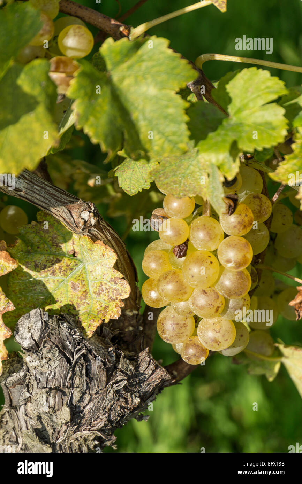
(1) Which one's further back, the green grape leaf @ x=134, y=98 or the single grape @ x=216, y=333?
Options: the single grape | the green grape leaf
Solution: the single grape
(2) Camera distance of the leaf with brown spots @ x=65, y=275?
Options: 60 centimetres | 37 centimetres | 23 centimetres
Solution: 23 centimetres
(3) how far away is the spot at x=170, y=140 from the single grape @ x=216, y=333
Options: 4 centimetres | 2 centimetres | 16 centimetres | 8 centimetres
Solution: 8 centimetres
(4) how much further back is the spot at x=41, y=349 compared to the spot at x=170, y=140
Options: 4 centimetres | 14 centimetres | 2 centimetres | 7 centimetres
Solution: 4 centimetres
